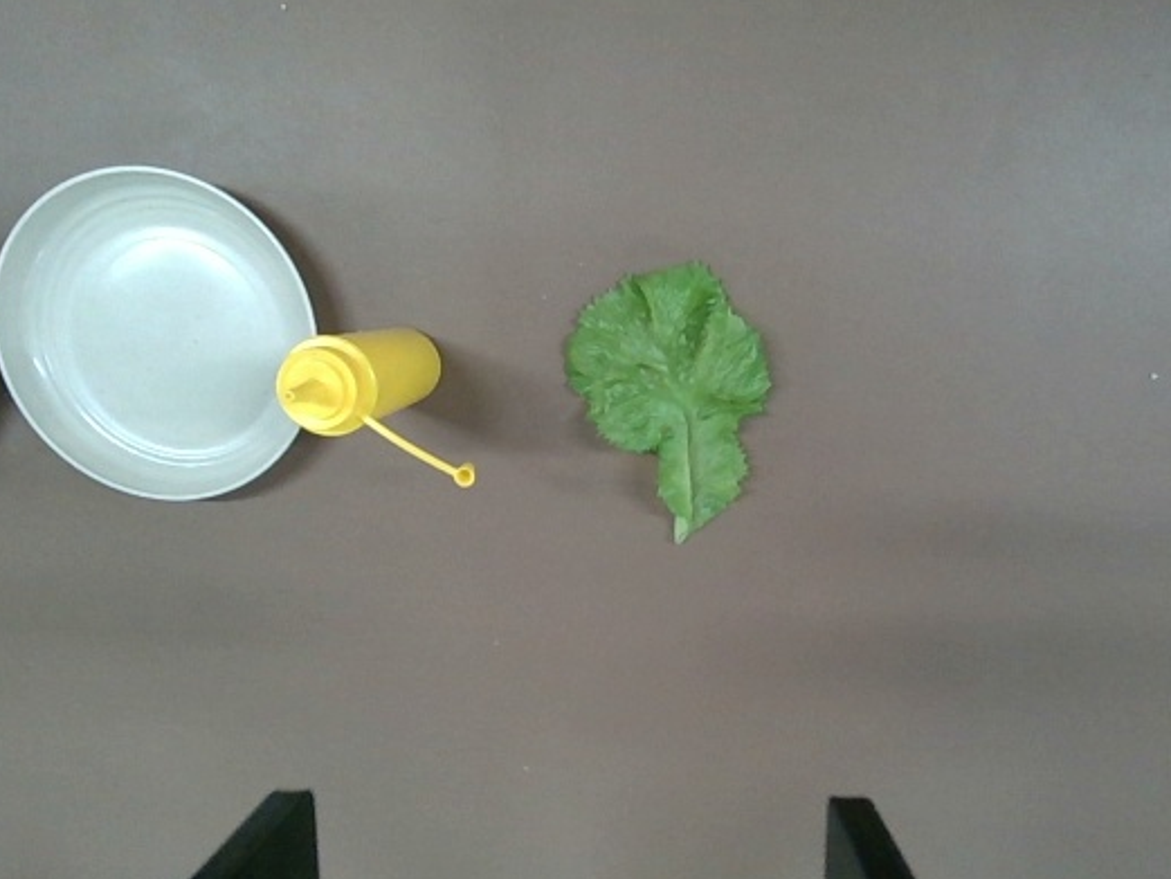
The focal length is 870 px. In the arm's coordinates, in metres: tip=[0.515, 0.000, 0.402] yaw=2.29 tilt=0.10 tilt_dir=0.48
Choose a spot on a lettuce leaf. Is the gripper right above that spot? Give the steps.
Lettuce leaf: at (673, 381)
Spot straight below the gripper: (628, 459)
Gap right in the image ≈ 0.028 m
Gap up in the image ≈ 0.051 m
Image right, in the arm's axes = (cos(yaw), sin(yaw)) = (cos(2.29), sin(2.29)) = (-0.659, 0.752)
Image up, in the arm's axes = (-sin(yaw), cos(yaw)) = (-0.752, -0.659)
Move = gap right × image right + gap up × image up = 0.028 × (-0.659, 0.752) + 0.051 × (-0.752, -0.659) = (-0.057, -0.013) m
Goal = tip + move = (0.515, 0.000) + (-0.057, -0.013) = (0.458, -0.013) m
Length of the move = √((-0.057)² + (-0.013)²) = 0.058 m
Lined up (within 0.02 m)? 0.058 ≥ 0.02, so no
